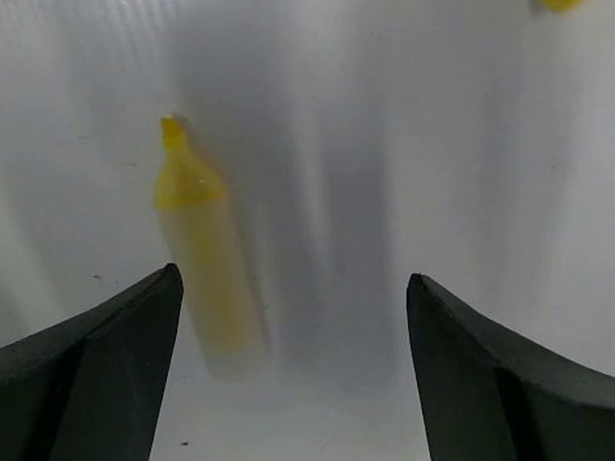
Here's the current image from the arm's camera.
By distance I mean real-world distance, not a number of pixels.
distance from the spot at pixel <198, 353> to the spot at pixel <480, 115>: 0.140 metres
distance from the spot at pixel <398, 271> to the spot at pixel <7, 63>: 0.146 metres
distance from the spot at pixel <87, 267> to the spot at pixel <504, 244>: 0.154 metres
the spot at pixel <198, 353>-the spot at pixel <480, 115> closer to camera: The spot at pixel <480, 115>
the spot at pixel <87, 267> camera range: 0.186 metres
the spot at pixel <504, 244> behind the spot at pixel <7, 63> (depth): 0.041 metres
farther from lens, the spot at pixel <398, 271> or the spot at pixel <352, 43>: The spot at pixel <398, 271>
